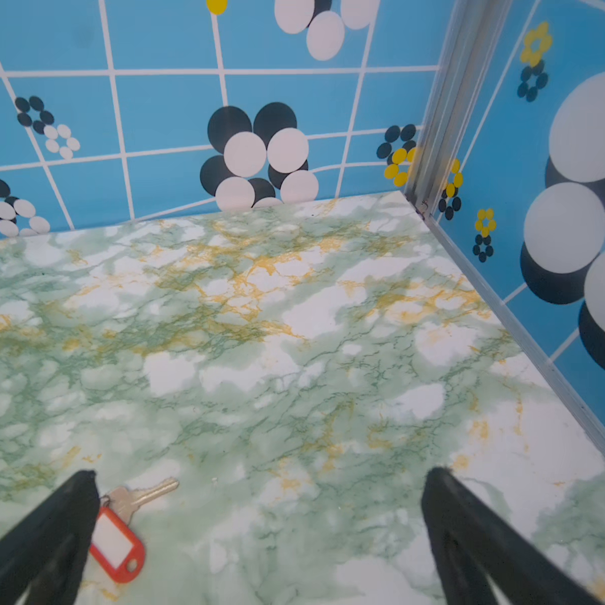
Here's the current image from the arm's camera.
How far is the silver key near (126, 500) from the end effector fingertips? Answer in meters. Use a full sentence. From the fingertips, the distance to the silver key near (126, 500) comes to 0.184 m.
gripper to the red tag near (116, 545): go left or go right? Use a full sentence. To reach the red tag near (116, 545), the hand has to go left.
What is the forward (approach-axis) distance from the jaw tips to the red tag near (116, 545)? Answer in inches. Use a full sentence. The forward distance from the fingertips along the gripper's axis to the red tag near (116, 545) is 2.5 in.
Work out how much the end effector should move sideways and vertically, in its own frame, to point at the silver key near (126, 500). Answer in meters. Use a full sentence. The in-plane displacement from the gripper axis to the silver key near (126, 500) amounts to 0.089 m left and 0.136 m down.
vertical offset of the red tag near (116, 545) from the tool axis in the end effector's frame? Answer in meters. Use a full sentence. The gripper's vertical error to the red tag near (116, 545), expressed in its own frame, is 0.143 m down.
